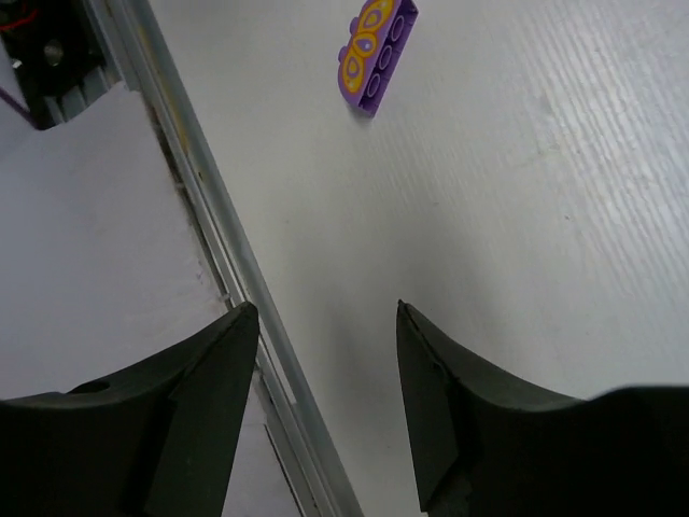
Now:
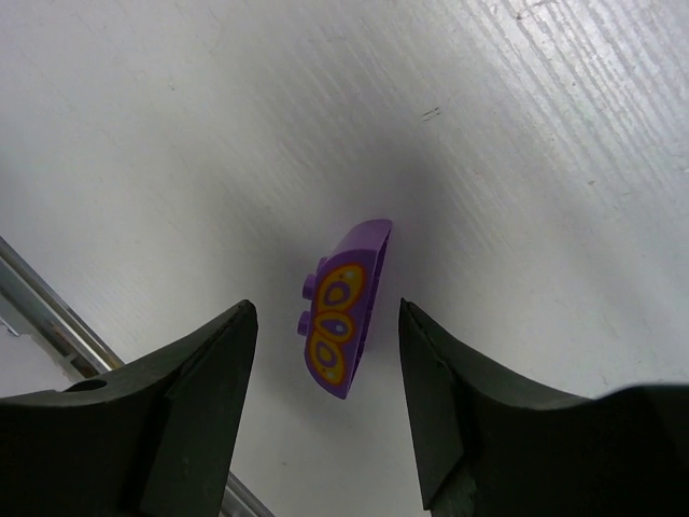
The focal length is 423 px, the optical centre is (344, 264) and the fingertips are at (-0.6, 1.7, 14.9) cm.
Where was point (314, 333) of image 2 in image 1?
[350, 50]
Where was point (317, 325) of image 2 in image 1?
[353, 44]
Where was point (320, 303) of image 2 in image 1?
[360, 26]
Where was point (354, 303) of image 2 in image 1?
[381, 26]
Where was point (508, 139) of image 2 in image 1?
out of view
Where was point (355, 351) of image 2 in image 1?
[373, 65]
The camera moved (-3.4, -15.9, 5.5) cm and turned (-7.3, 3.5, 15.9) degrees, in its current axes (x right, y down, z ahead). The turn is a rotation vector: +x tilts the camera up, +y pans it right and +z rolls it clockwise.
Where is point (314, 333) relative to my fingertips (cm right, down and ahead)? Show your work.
In image 1: (350, 50)
Lens distortion: small
Corrected for the turn = (350, 50) rotated by (7.3, -3.5, -15.9) degrees = (252, -13)
Shift in y = -13 - 333 = -346 px
Pixels from centre = -13 - 264 = -277 px
Depth = (focal length * move down - pixels from centre * move ahead) / shift = (423 * (-15.9) - (-277) * 5.5) / (-346) = (-6725.7 - (-1523.5)) / (-346) = -5202.2 / (-346) = 15.0 cm
Right of the camera = (x - centre x) * depth / focal length = (314 - 344) * 15.0 / 423 = -1.1 cm
Down from the camera = (y - centre y) * depth / focal length = (333 - 264) * 15.0 / 423 = 2.4 cm
From the fingertips = (right, down, depth) - fingertips = (-1.1, 2.4, 15.0) - (-0.6, 1.7, 14.9) = (-0.5, 0.7, 0.1) cm
Between the fingers? yes
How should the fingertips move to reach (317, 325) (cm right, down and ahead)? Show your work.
In image 1: (353, 44)
Lens distortion: small
Corrected for the turn = (353, 44) rotated by (7.3, -3.5, -15.9) degrees = (253, -20)
Shift in y = -20 - 325 = -345 px
Pixels from centre = -20 - 264 = -284 px
Depth = (focal length * move down - pixels from centre * move ahead) / shift = (423 * (-15.9) - (-284) * 5.5) / (-345) = (-6725.7 - (-1562)) / (-345) = -5163.7 / (-345) = 15.0 cm
Right of the camera = (x - centre x) * depth / focal length = (317 - 344) * 15.0 / 423 = -1.0 cm
Down from the camera = (y - centre y) * depth / focal length = (325 - 264) * 15.0 / 423 = 2.2 cm
From the fingertips = (right, down, depth) - fingertips = (-1.0, 2.2, 15.0) - (-0.6, 1.7, 14.9) = (-0.4, 0.5, 0.1) cm
Between the fingers? yes
